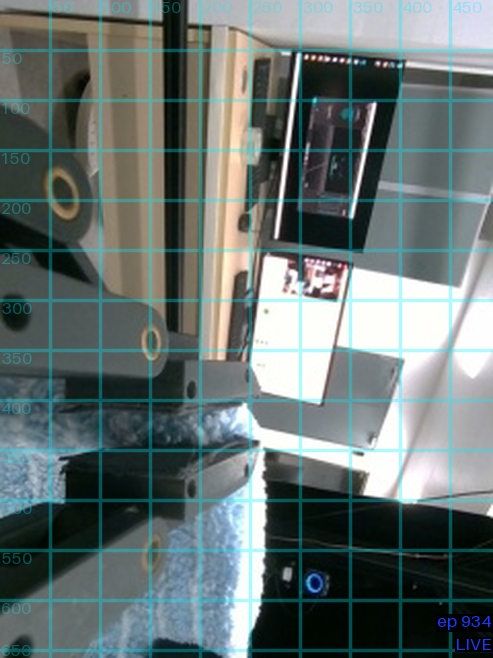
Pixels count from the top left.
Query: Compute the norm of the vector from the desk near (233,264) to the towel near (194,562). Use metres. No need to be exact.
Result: 1.5m.
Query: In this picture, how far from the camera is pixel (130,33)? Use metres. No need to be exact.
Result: 1.2m.
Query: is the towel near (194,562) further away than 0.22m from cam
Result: No.
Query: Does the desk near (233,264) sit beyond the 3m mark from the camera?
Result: No.
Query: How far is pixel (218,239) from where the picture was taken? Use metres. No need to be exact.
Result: 1.4m.
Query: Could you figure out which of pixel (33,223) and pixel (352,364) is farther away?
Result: Pixel (352,364).
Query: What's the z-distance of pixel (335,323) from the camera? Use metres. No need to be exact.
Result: 1.8m.
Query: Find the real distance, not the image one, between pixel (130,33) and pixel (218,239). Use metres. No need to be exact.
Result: 0.6m.
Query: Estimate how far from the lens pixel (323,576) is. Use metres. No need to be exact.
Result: 1.4m.
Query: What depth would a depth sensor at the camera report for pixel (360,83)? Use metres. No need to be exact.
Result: 1.5m.
